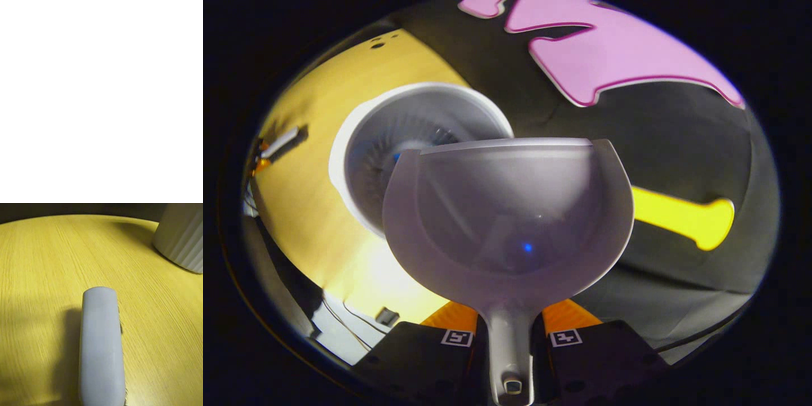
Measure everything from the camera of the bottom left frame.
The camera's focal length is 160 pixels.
1. whats closer to the camera the spot at pixel column 191, row 341 or the spot at pixel column 114, row 399
Tell me briefly.
Going with the spot at pixel column 114, row 399.
2. What's the as-the-crow-flies distance from the spot at pixel column 151, row 350 to the spot at pixel column 18, row 334? Tell me briefly.
Estimated: 19.3 centimetres.
3. How far is the spot at pixel column 175, row 241 from where the picture was taken? Tell me briefly.
Looks like 36.3 centimetres.
